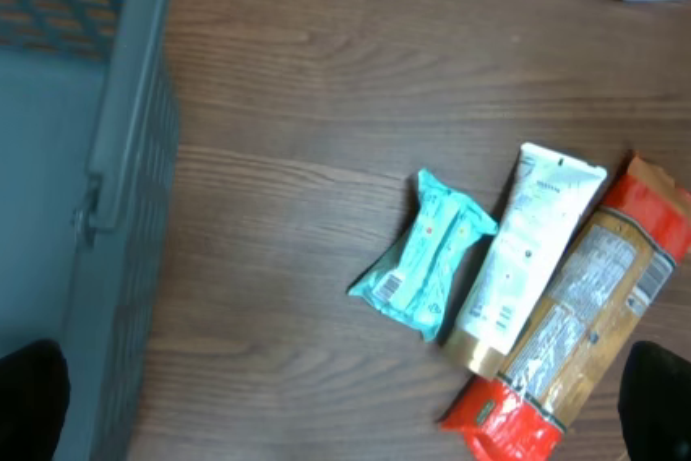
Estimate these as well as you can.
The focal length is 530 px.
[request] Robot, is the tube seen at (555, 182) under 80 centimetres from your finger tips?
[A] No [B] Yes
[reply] B
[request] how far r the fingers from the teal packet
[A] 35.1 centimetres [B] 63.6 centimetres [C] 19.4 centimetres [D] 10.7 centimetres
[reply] A
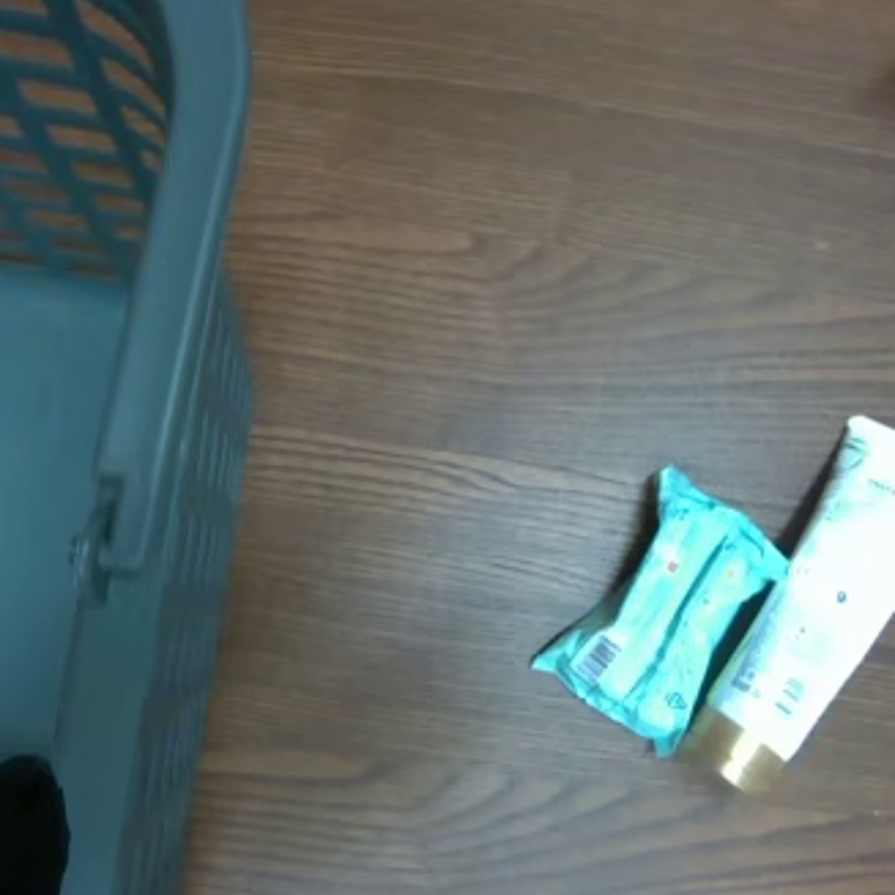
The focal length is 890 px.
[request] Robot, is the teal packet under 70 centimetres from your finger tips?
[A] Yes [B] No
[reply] A
